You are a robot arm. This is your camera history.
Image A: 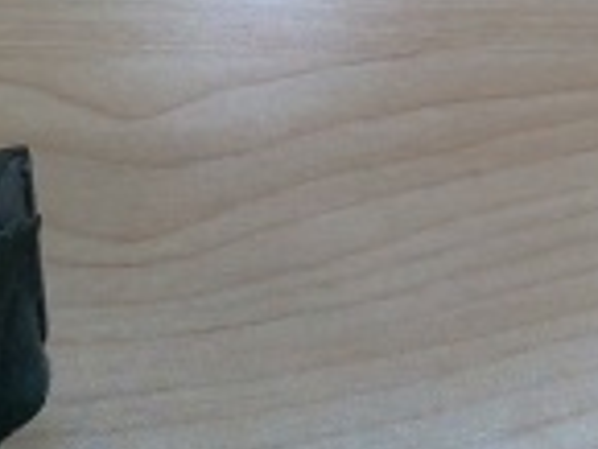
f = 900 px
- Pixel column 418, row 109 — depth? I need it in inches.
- Roughly 6.4 in.
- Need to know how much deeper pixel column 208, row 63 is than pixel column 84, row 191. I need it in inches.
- About 0.8 in.
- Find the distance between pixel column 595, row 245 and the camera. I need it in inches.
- 6.0 in from the camera.
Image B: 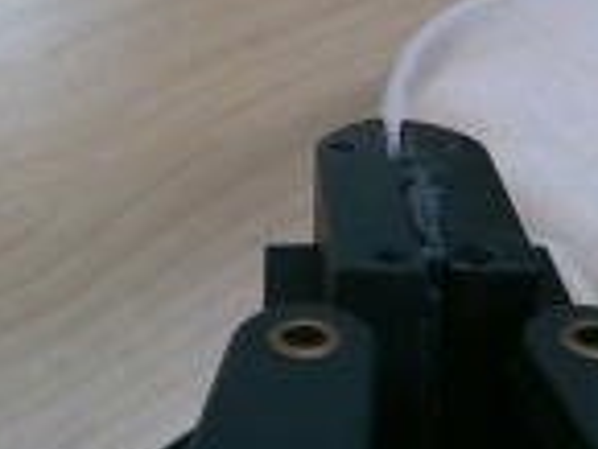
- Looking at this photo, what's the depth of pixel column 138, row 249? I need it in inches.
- 8.0 in.
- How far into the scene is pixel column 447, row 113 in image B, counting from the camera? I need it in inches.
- 4.9 in.
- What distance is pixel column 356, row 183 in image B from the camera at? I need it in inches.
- The camera is 3.8 in from pixel column 356, row 183 in image B.
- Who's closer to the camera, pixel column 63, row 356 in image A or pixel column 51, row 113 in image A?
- Pixel column 63, row 356 in image A, it seems.
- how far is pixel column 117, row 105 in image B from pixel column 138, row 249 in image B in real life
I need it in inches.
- Just about 1.8 in.
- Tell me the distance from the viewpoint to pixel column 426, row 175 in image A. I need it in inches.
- Maybe 6.1 in.
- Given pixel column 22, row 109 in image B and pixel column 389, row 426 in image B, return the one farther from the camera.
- Looks like pixel column 22, row 109 in image B.
